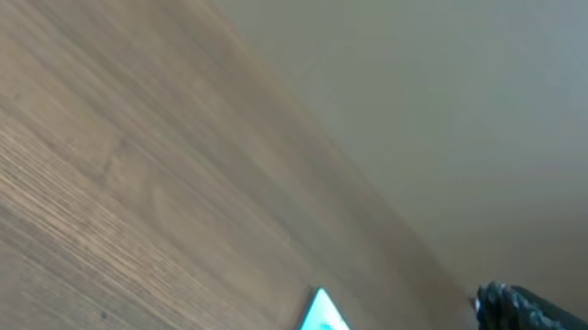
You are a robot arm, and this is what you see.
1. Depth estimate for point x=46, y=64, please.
Looks like 31.8 centimeters.
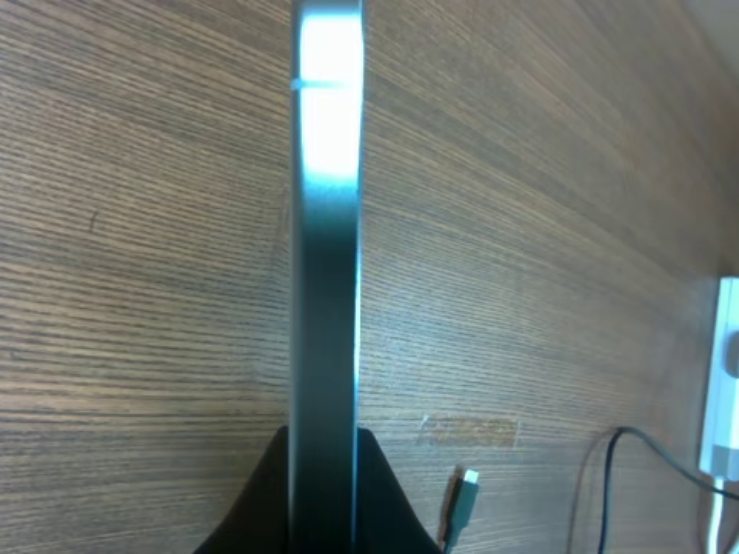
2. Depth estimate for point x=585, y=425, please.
Looks like 36.8 centimeters.
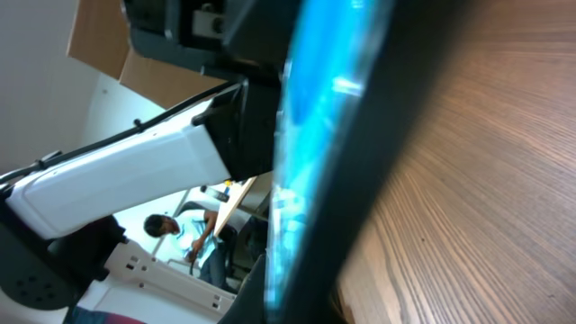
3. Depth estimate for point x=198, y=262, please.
Looks like 271.8 centimeters.
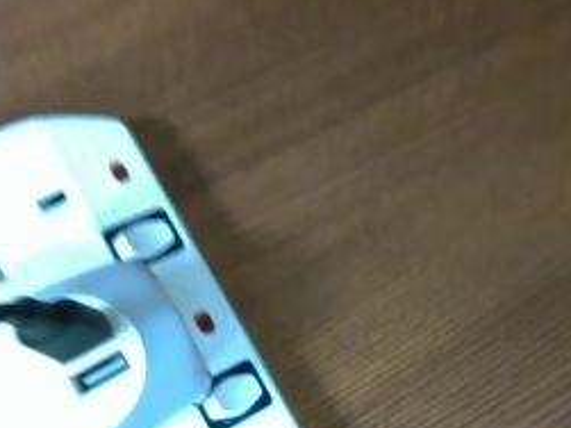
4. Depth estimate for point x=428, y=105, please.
Looks like 26.2 centimeters.
